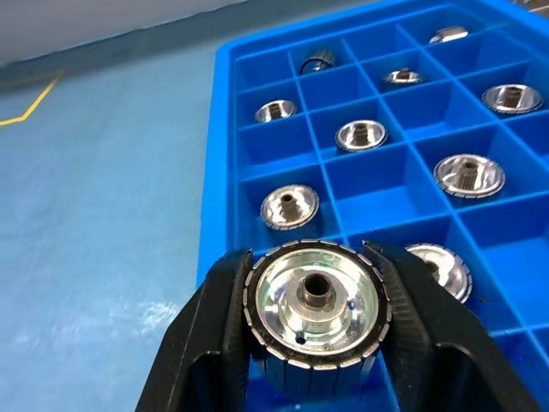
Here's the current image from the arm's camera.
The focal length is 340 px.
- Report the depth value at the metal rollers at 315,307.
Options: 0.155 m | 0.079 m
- 0.079 m
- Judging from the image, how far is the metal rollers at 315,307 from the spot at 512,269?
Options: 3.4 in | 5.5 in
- 5.5 in
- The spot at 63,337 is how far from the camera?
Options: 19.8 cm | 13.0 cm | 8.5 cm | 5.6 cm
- 19.8 cm
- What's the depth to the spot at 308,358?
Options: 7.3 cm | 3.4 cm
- 7.3 cm
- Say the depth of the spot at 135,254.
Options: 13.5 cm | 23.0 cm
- 23.0 cm
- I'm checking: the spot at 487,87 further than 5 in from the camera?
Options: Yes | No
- Yes
